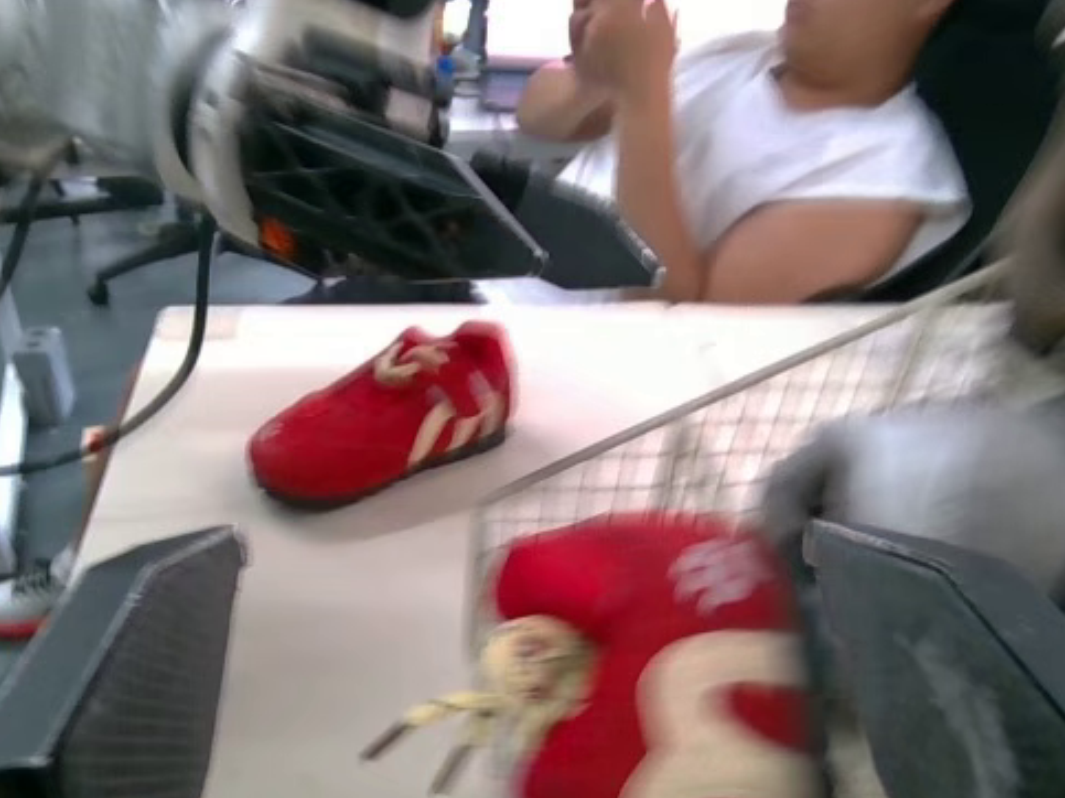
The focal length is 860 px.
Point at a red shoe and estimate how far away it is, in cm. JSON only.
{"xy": [428, 406], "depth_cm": 46.6}
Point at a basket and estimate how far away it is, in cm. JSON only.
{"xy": [702, 457], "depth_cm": 28.7}
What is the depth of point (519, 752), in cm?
19.3
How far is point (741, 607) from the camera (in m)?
0.179
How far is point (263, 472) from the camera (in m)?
0.448
